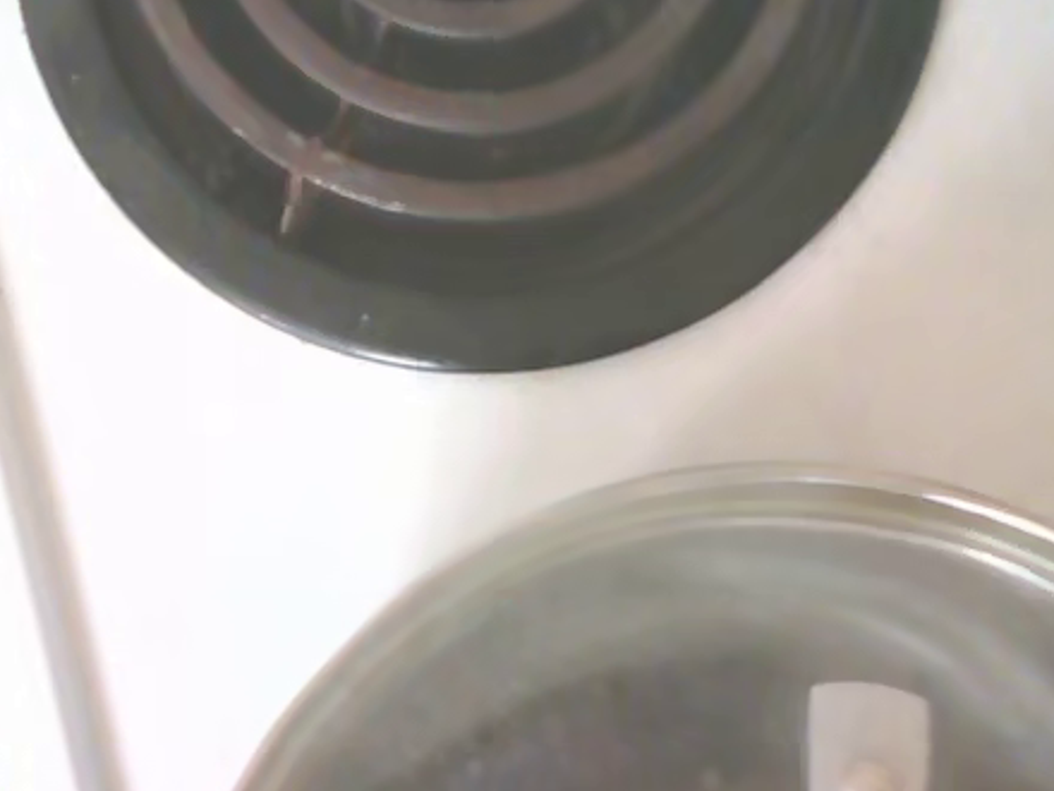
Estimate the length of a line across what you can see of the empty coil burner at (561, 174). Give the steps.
Actual size ≈ 15.5 cm
Edges: (97, 174), (868, 174)
Size in pixels = 868 - 97 = 771 px
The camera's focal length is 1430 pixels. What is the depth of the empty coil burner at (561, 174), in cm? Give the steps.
Depth = focal length × actual size / size in pixels = 1430 × 15.5 / 771 = 28.7 cm
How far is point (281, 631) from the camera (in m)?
0.286
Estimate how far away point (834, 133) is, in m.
0.292
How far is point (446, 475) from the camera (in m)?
0.289
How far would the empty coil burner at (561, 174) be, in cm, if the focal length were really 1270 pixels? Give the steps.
Depth = focal length × actual size / size in pixels = 1270 × 15.5 / 771 = 25.5 cm
